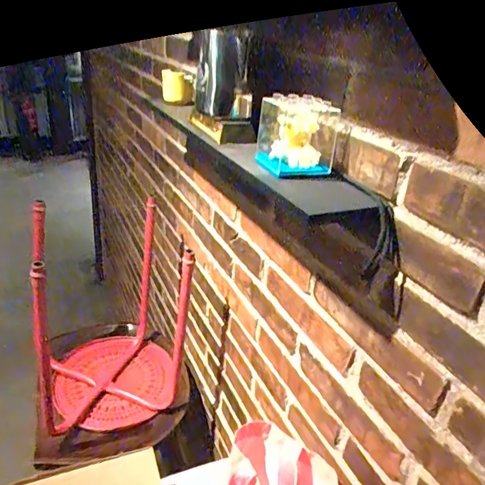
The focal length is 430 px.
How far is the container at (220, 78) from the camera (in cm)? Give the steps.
Edges: (215, 28), (215, 117)
True size ~ 13.3 cm
Apparent size = 117 - 28 = 89 px
Depth = focal length * true size / apparent size = 430 * 13.3 / 89 = 64.3 cm
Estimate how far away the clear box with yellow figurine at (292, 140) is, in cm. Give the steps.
Edges: (257, 135), (336, 135)
True size ~ 9.7 cm
Apparent size = 336 - 257 = 79 px
Depth = focal length * true size / apparent size = 430 * 9.7 / 79 = 52.8 cm
